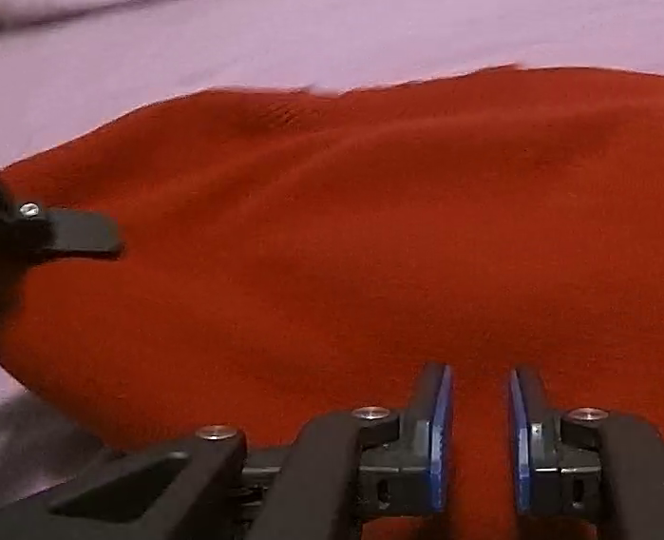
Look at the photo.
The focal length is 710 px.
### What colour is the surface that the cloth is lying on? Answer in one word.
Lilac

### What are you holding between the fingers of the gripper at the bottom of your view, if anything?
I don't see anything held between those fingers, which are open above the cloth.

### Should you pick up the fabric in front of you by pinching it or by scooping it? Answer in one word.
Pinching

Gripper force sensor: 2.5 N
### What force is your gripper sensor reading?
My gripper force sensor is reading 2.5 N.

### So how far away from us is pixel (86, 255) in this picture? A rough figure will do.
Around 0.20 m

